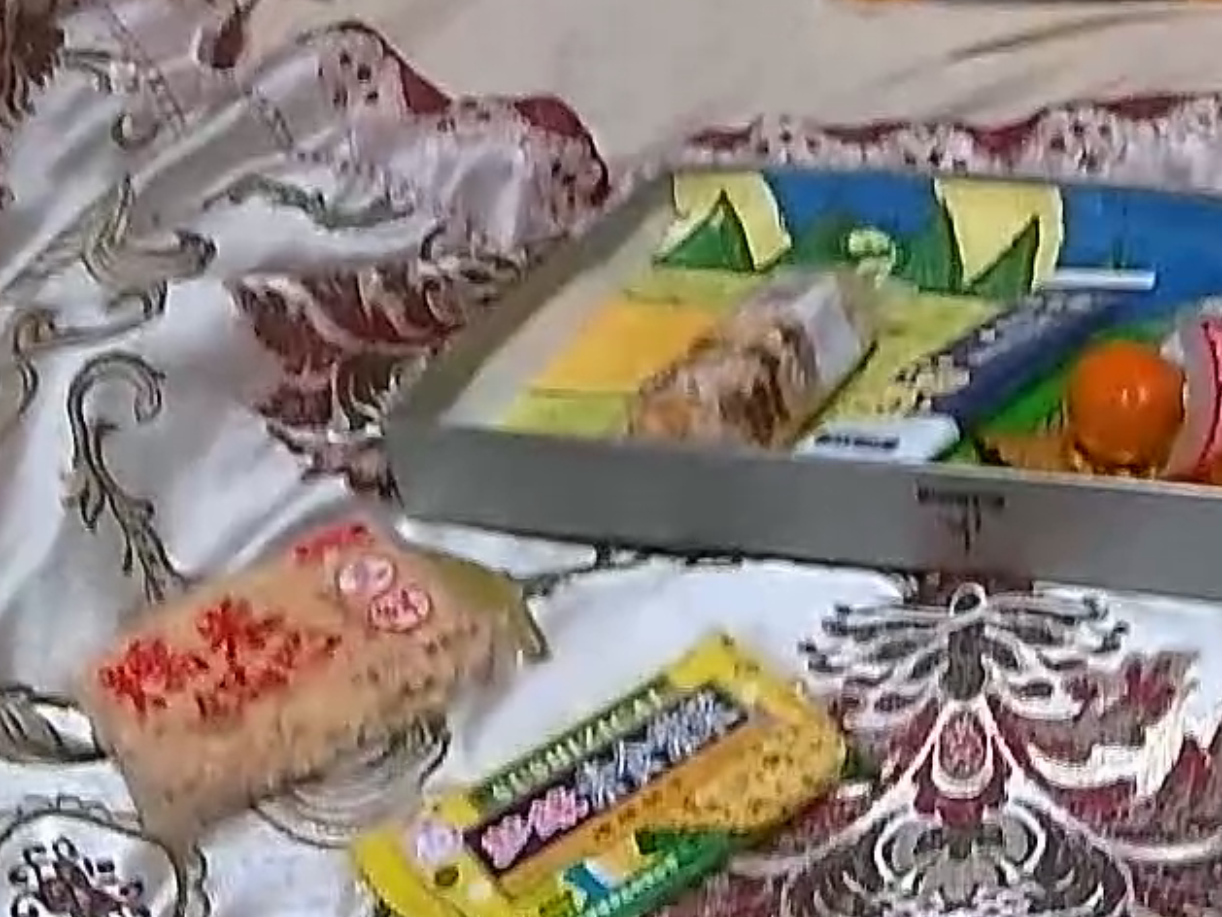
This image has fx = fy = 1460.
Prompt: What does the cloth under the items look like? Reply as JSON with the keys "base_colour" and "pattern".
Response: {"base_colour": "white", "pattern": "ornate dark red and grey scrolls and floral motifs"}

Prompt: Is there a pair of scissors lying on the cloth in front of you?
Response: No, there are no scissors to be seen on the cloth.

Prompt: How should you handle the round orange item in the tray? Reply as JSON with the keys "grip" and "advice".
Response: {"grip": "gentle", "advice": "Close around its sides with light, even force so it is neither squashed nor able to roll away."}

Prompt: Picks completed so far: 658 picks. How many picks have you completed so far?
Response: I have completed 658 picks so far.

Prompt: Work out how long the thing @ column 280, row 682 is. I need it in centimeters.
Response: 10.8 cm

